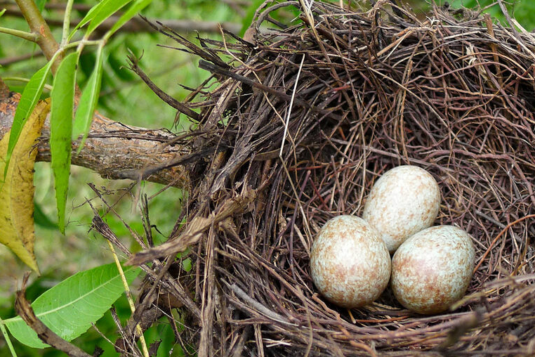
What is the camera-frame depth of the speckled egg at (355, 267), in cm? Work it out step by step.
Edge pixels: (349, 214), (349, 308)
Actual size parallel to the image plane ≈ 2.1 cm
Apparent size = 308 - 214 = 94 px
Focal length ≈ 1260 px
Distance = focal length × actual size / apparent size = 1260 × 2.1 / 94 = 28.1 cm
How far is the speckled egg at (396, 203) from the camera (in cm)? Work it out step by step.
Edge pixels: (369, 223), (431, 174)
Actual size parallel to the image plane ≈ 1.8 cm
Apparent size = √((431 - 369)² + (223 - 174)²) = 79 px
Distance = focal length × actual size / apparent size = 1260 × 1.8 / 79 = 28.7 cm
